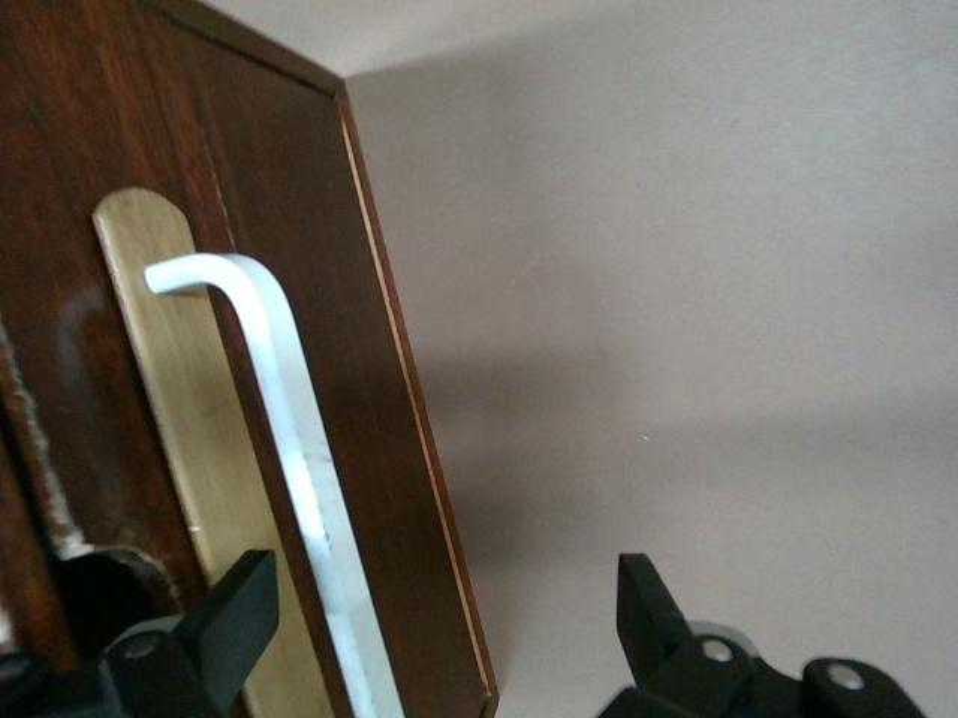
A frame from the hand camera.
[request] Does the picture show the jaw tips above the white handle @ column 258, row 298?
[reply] no
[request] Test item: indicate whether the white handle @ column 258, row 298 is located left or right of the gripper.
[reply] left
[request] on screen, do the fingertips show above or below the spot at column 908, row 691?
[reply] above
